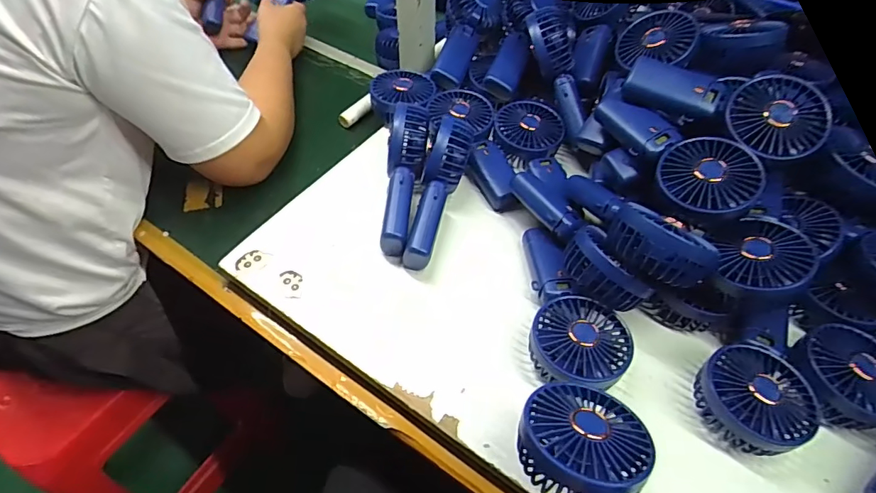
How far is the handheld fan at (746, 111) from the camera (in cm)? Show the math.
Opposite edges: (637, 60), (826, 140)
Actual size: about 20.3 cm
Apparent size = sqrt((826 - 637)^2 + (140 - 60)^2) = 205 px
Focal length: about 480 px
Distance = focal length * actual size / apparent size = 480 * 20.3 / 205 = 47.5 cm
